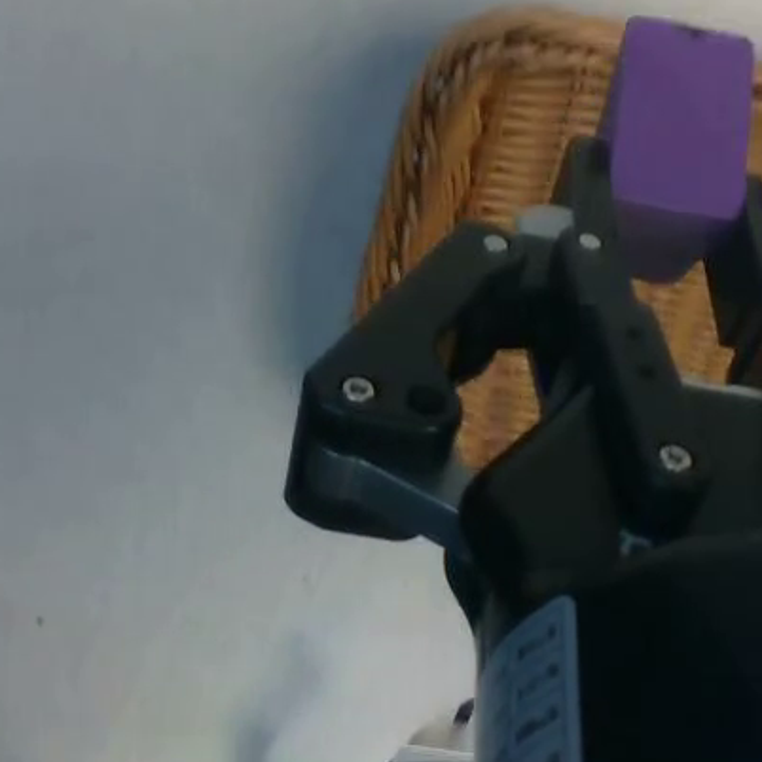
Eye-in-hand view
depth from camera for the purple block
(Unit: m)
0.217 m
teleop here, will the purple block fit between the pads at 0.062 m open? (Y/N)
Y
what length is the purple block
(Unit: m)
0.049 m
